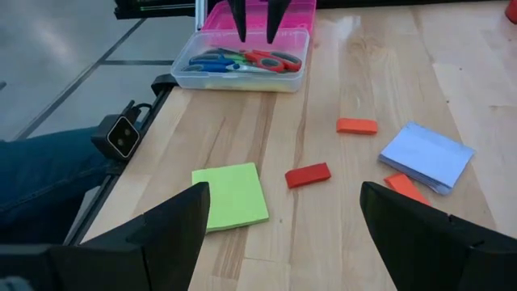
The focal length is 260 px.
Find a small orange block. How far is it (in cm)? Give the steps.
Position in the image: (361, 126)
Edges: (337, 124), (376, 127)
Apparent size = √((376 - 337)² + (127 - 124)²) = 39 px
True size ≈ 4.9 cm
Distance from the camera = focal length × true size / apparent size = 260 × 4.9 / 39 = 32.7 cm
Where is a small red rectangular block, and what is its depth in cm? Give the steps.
Position in the image: (313, 174)
Edges: (286, 180), (329, 169)
Apparent size = √((329 - 286)² + (180 - 169)²) = 44 px
True size ≈ 5.1 cm
Distance from the camera = focal length × true size / apparent size = 260 × 5.1 / 44 = 30.1 cm
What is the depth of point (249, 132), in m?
0.36
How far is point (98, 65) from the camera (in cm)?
217.3
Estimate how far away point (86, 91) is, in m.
1.94
